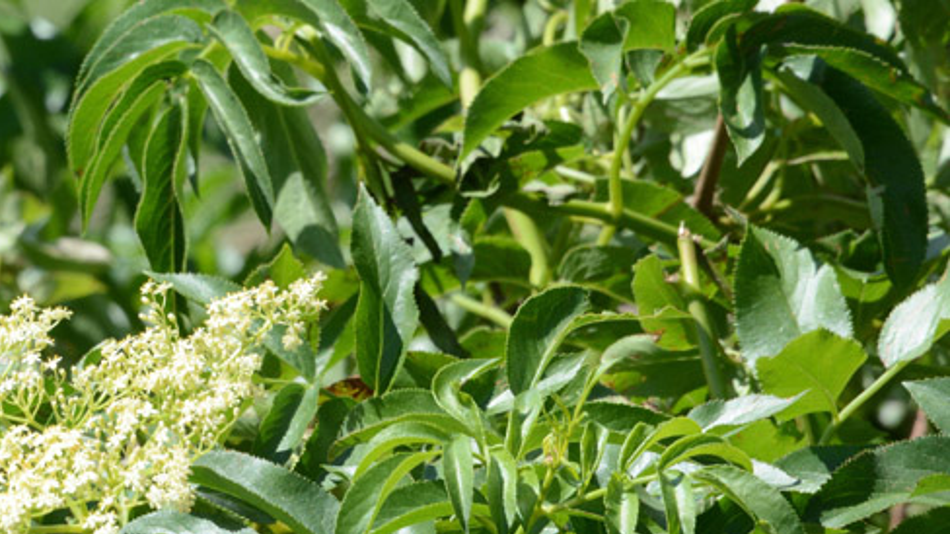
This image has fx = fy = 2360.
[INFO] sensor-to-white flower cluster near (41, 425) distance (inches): 28
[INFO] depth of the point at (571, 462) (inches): 27
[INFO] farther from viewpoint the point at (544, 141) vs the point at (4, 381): point at (544, 141)
